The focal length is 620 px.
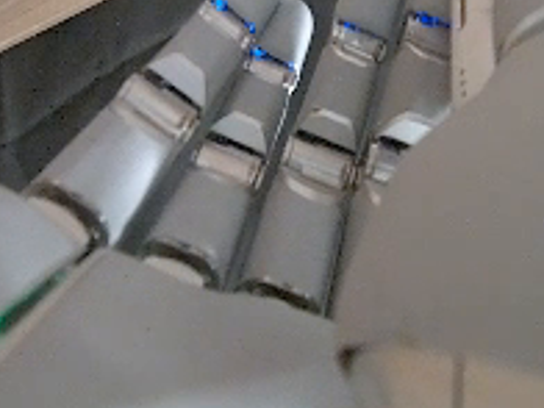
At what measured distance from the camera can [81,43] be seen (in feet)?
1.710

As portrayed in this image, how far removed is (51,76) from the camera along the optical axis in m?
0.517

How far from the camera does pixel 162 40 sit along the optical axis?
0.536m

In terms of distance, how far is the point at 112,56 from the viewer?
526 millimetres

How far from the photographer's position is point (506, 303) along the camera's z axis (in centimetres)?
5.7

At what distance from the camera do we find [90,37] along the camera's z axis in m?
0.522

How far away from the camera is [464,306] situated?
59 millimetres

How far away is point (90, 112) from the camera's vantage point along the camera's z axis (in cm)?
52.3
